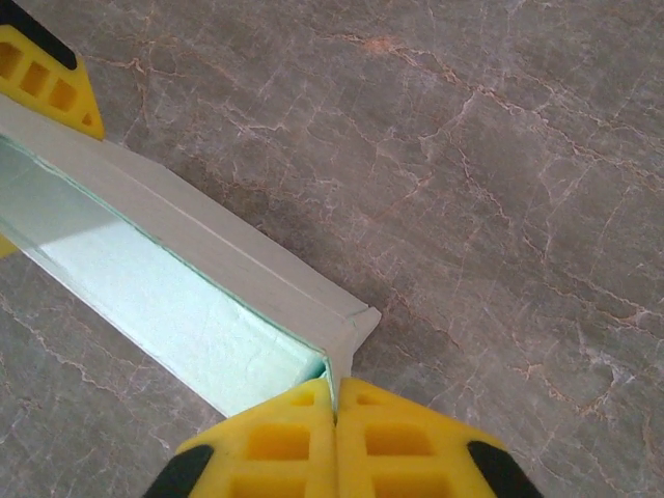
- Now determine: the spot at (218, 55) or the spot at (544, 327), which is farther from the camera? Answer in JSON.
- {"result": "spot at (218, 55)"}
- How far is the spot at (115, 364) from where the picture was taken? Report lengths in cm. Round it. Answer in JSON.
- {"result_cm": 23}
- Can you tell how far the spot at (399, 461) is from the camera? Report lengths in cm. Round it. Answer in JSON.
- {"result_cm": 6}
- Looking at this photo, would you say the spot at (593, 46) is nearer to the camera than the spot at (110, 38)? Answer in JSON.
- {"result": true}
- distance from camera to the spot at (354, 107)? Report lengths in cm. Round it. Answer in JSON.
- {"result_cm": 23}
